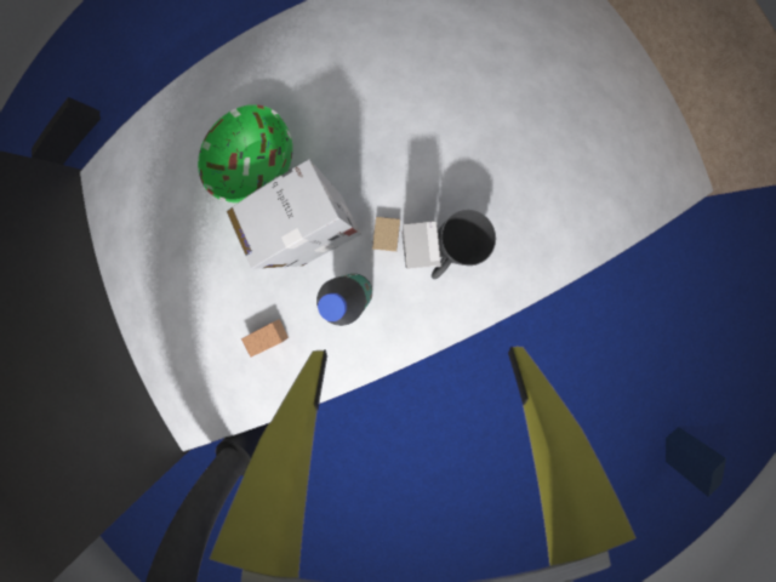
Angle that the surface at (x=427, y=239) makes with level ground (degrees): 0
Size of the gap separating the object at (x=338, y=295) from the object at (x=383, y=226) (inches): 1.8
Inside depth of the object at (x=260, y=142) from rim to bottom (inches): 2.8
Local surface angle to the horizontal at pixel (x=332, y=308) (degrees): 0
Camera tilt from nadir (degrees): 6
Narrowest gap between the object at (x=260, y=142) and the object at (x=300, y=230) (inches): 1.9
